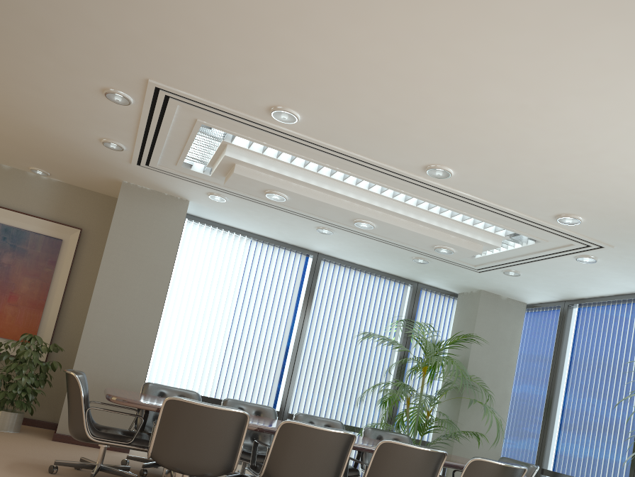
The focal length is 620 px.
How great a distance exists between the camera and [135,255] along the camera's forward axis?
733cm

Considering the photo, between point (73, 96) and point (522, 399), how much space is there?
6.98 m

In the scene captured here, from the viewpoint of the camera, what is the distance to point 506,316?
8.92 metres

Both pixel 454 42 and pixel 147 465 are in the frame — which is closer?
pixel 454 42

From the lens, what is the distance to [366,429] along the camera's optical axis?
23.5ft

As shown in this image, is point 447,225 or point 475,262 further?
point 475,262

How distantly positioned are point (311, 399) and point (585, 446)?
3587 mm

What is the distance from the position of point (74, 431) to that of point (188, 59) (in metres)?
3.01

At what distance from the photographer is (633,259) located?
6.20 metres

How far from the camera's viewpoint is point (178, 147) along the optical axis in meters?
5.95

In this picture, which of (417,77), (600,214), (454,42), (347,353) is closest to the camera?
(454,42)

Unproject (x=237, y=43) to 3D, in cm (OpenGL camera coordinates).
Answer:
(-48, 117, -398)

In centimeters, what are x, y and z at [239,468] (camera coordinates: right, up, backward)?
(-98, -286, -753)

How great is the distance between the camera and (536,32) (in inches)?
128

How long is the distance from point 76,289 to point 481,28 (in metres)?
6.25

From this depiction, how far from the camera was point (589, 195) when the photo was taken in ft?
16.3

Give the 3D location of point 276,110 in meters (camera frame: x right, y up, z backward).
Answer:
(-0.30, 0.92, -4.70)

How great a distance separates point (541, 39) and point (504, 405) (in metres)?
6.53

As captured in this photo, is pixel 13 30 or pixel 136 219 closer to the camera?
pixel 13 30

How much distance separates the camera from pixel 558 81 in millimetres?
3606

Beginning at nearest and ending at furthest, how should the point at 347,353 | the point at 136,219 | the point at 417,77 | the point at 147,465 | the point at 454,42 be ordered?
the point at 454,42 → the point at 417,77 → the point at 147,465 → the point at 136,219 → the point at 347,353

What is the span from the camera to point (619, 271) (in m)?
6.67

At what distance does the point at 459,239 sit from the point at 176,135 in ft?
9.64
